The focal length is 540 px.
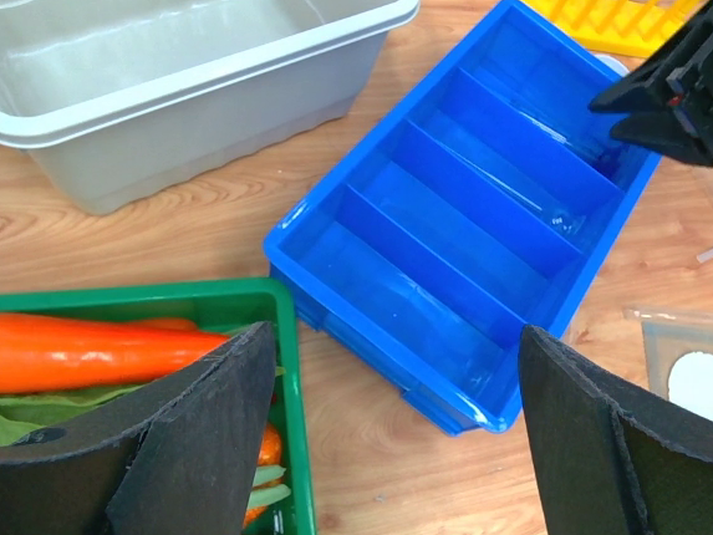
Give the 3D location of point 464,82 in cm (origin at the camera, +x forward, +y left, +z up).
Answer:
(47.5, -9.7, 16.5)

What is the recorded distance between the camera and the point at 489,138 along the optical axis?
50.4 cm

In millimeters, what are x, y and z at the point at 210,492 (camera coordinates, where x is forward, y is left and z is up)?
(99, 26, -41)

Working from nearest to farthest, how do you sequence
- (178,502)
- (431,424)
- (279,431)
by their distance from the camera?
(178,502) → (279,431) → (431,424)

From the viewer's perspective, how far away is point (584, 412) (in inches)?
3.70

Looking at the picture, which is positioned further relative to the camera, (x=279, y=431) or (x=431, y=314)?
(x=431, y=314)

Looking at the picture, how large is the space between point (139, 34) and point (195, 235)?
19.6cm

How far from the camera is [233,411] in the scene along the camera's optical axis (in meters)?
0.111

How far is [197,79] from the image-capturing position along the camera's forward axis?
1.031ft

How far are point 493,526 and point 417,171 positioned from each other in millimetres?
295

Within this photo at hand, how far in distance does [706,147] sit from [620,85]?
7.6 cm

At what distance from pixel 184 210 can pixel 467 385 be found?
26.4 centimetres

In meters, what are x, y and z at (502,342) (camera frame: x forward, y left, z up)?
(0.428, -0.118, -0.061)

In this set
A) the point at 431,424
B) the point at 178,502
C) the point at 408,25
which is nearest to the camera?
the point at 178,502

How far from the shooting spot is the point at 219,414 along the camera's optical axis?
4.06 inches

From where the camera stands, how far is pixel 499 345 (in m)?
0.433

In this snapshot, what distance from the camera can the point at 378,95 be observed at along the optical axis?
20.45 inches

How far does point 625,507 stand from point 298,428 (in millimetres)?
275

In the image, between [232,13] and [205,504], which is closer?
[205,504]

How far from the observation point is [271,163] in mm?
470

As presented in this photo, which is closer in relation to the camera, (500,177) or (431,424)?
(431,424)

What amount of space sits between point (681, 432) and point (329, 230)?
38.3 cm

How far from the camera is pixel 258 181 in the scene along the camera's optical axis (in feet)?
1.514
